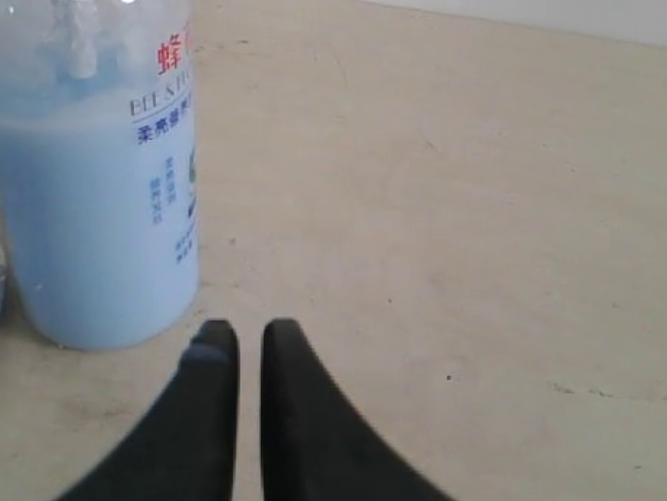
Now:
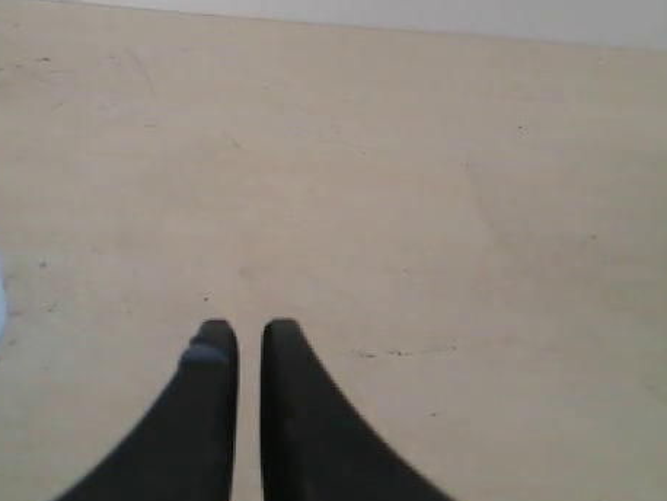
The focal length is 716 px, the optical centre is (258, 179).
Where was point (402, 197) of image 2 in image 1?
[612, 223]
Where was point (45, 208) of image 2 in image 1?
[237, 187]
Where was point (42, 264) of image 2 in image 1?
[232, 240]
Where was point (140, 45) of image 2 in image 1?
[336, 35]
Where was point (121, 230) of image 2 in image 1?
[308, 218]
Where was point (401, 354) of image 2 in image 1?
[601, 394]
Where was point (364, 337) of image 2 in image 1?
[560, 368]
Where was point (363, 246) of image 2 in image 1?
[563, 271]
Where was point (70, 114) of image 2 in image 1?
[265, 97]
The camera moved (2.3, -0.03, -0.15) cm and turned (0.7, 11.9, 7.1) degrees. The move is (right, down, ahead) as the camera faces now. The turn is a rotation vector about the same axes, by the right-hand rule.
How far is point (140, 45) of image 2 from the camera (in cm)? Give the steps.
In image 1: (336, 35)
Lens distortion: small
With the camera's turn undone = (336, 35) rotated by (-0.7, -11.9, -7.1) degrees = (169, 45)
Disparity in x = 169 - 140 = 29 px
Pixels from centre = 169 - 258 = -89 px
Depth = (focal length * move right - pixels from centre * move ahead) / disparity = (716 * 2.3 - (-89) * (-0.15)) / 29 = (1646.8 - 13.35) / 29 = 1633.45 / 29 = 56.3 cm
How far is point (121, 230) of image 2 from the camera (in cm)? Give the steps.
In image 1: (308, 218)
Lens distortion: small
With the camera's turn undone = (308, 218) rotated by (-0.7, -11.9, -7.1) degrees = (164, 230)
Disparity in x = 164 - 121 = 43 px
Pixels from centre = 164 - 258 = -94 px
Depth = (focal length * move right - pixels from centre * move ahead) / disparity = (716 * 2.3 - (-94) * (-0.15)) / 43 = (1646.8 - 14.1) / 43 = 1632.7 / 43 = 38.0 cm
